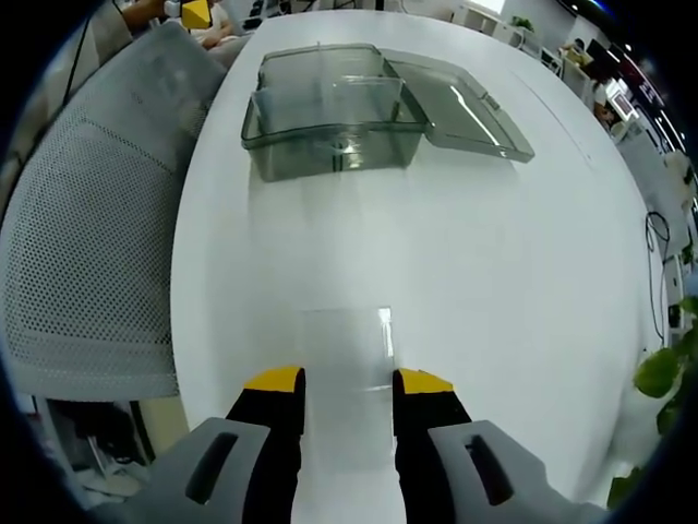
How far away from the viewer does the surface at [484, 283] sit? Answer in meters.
0.137 meters

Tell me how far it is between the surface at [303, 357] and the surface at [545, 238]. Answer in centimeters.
21.7 centimeters

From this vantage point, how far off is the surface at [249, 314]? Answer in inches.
5.1 inches

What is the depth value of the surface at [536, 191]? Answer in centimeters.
16.4 centimeters

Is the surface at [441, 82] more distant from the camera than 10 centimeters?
Yes

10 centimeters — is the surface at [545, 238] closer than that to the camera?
No

